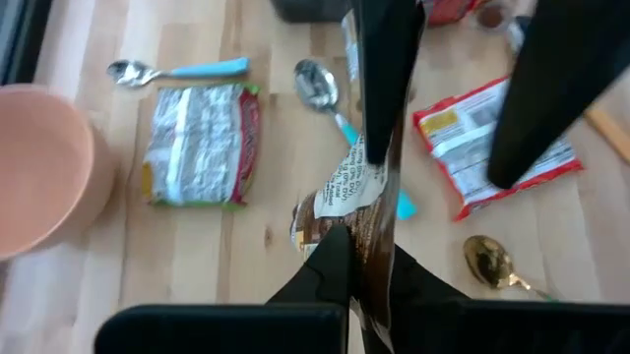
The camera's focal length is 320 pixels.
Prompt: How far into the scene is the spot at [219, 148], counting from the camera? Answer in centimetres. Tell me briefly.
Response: The range from the camera to the spot at [219, 148] is 29.4 centimetres.

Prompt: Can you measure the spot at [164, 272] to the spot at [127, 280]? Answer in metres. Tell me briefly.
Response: As the crow flies, the spot at [164, 272] to the spot at [127, 280] is 0.037 metres.

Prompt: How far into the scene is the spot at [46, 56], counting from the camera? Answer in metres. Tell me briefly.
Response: In camera coordinates, the spot at [46, 56] has a depth of 0.370 metres.

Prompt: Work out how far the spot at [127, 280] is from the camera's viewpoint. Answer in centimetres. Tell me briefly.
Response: From the viewpoint of this photo, the spot at [127, 280] is 30.3 centimetres away.

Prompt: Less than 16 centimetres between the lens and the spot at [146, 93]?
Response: Nope

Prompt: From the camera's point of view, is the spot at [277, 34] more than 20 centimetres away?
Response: Yep

